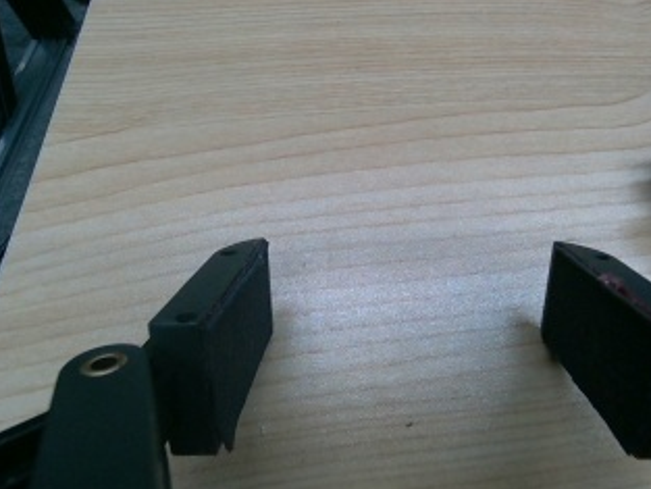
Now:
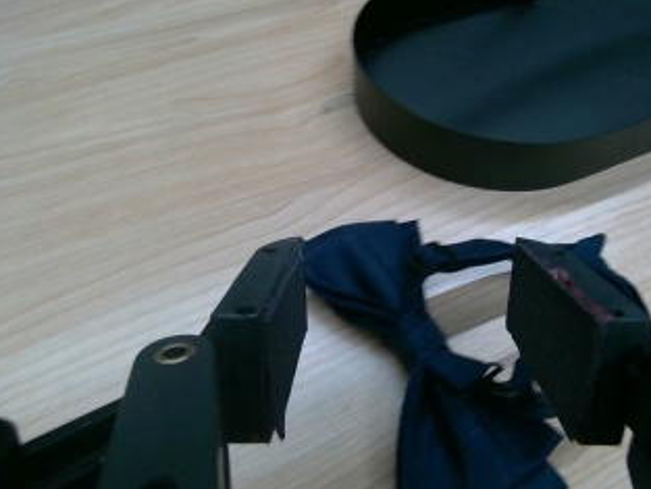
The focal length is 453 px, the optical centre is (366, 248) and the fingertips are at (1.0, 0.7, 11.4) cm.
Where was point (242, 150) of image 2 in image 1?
[565, 18]
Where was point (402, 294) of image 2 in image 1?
out of view
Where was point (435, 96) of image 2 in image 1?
out of view
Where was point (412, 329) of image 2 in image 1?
out of view
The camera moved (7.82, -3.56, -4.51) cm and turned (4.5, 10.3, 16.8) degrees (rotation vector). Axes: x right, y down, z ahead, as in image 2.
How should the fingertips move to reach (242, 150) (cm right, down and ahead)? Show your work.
Match in image 1: (565, 18)
Lens distortion: small
With the camera's turn undone = (565, 18) rotated by (-4.5, -10.3, -16.8) degrees = (407, 38)
Shift in x = 407 - 242 = 165 px
Pixels from centre = 407 - 366 = 41 px
Depth = (focal length * move right - pixels from centre * move ahead) / shift = (453 * 7.82 - 41 * (-4.51)) / 165 = (3542.46 - (-184.91)) / 165 = 3727.37 / 165 = 22.6 cm
Right of the camera = (x - centre x) * depth / focal length = (242 - 366) * 22.6 / 453 = -6.2 cm
Down from the camera = (y - centre y) * depth / focal length = (150 - 248) * 22.6 / 453 = -4.9 cm
Offset = (right, down, depth) - fingertips = (-6.2, -4.9, 22.6) - (1.0, 0.7, 11.4) = (-7.2, -5.6, 11.2) cm
Between the fingers? no
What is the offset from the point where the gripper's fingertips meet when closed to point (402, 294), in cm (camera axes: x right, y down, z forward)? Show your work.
Match in image 1: out of view, so can't triangulate
Estimated depth ≈ 16.8 cm
Right of the camera = (x - centre x) * depth / focal length = (402 - 366) * 16.8 / 453 = 1.3 cm
Down from the camera = (y - centre y) * depth / focal length = (294 - 248) * 16.8 / 453 = 1.7 cm
Offset = (right, down, depth) - fingertips = (1.3, 1.7, 16.8) - (1.0, 0.7, 11.4) = (0.3, 1.0, 5.4) cm
Between the fingers? no
